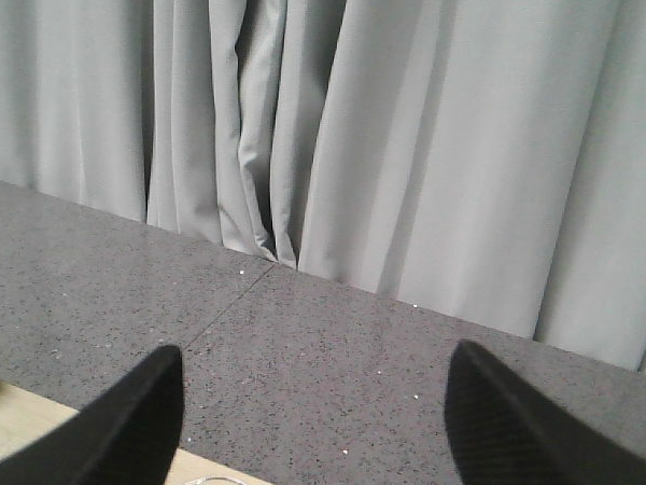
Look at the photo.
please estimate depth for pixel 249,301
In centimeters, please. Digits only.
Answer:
58.5
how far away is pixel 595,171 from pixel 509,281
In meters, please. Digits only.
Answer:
0.143
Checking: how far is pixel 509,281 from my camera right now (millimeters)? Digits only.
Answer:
587
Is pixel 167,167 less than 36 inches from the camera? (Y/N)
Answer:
Y.
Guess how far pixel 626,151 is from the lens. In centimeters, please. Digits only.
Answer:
52.7
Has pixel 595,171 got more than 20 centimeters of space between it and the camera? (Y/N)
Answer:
Y.
